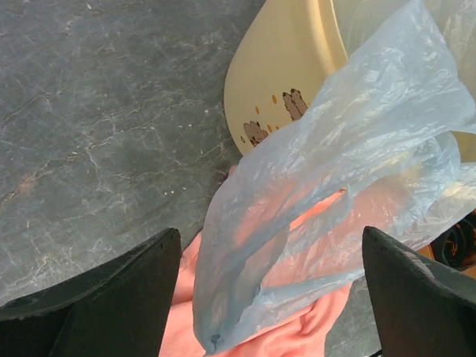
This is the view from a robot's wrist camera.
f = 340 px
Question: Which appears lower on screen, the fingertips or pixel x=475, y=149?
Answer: The fingertips

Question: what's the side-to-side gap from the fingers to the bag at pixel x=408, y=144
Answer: Right by 6.4 centimeters

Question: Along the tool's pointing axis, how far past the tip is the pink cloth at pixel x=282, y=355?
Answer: 2.3 centimeters

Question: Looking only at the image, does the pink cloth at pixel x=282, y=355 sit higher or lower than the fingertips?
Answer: Lower

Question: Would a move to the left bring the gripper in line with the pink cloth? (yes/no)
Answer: No

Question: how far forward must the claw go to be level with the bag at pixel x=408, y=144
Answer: 3.6 centimeters

